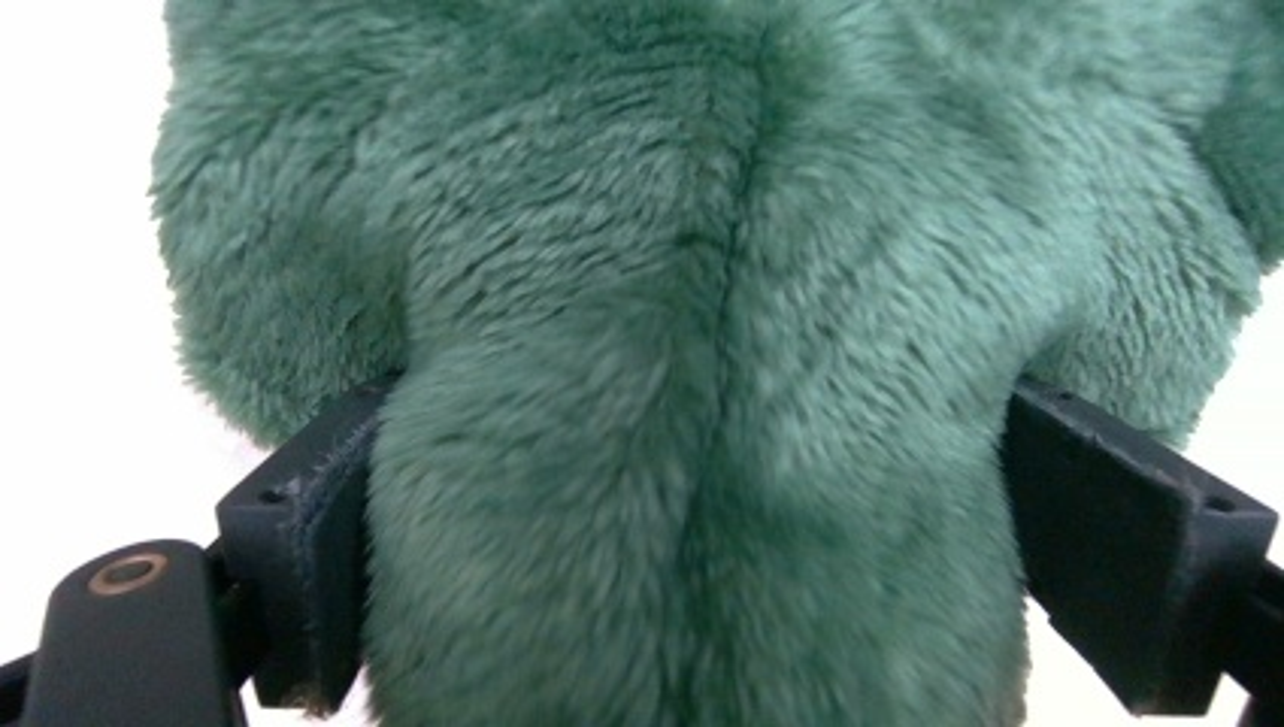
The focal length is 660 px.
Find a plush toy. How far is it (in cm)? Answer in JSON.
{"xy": [713, 349], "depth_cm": 7.5}
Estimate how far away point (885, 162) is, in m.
0.08
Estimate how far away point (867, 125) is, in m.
0.08
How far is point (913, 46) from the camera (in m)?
0.08
